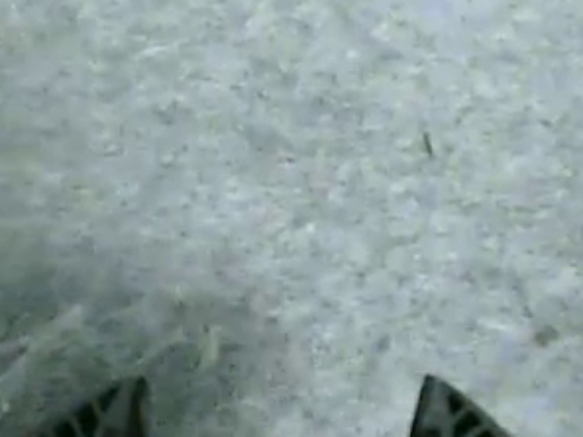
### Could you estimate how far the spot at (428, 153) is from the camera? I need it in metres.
I'd estimate 0.22 m.

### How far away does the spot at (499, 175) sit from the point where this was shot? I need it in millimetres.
Somewhere near 216 mm.

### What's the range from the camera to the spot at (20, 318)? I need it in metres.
Roughly 0.19 m.

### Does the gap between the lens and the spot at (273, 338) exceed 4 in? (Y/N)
Y

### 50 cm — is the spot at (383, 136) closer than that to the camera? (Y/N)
Y

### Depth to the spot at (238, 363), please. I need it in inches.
I'd estimate 7 in.

